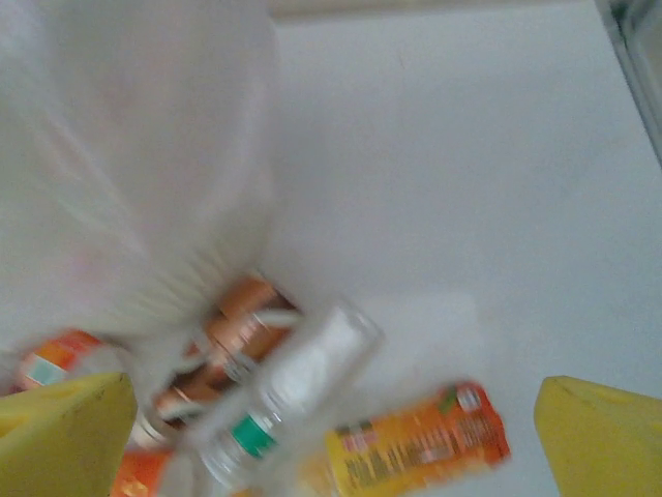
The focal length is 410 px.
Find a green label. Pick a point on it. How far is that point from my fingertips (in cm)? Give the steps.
Where the fingertips would meet: pixel (334, 394), depth ≈ 9.4 cm
Green label: pixel (249, 435), depth ≈ 29.6 cm
Forward = object depth - fingertip depth = 29.6 - 9.4 = 20.2 cm
Right of the fingertips ≈ -5.9 cm
Down from the fingertips ≈ 10.3 cm
Straight-line distance = sqrt(forward^2 + right^2 + down^2) = sqrt(20.2^2 + (-5.9)^2 + 10.3^2) = 23.4 cm
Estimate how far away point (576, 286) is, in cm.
36.8
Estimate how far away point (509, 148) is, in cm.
42.2
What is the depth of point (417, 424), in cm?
28.7
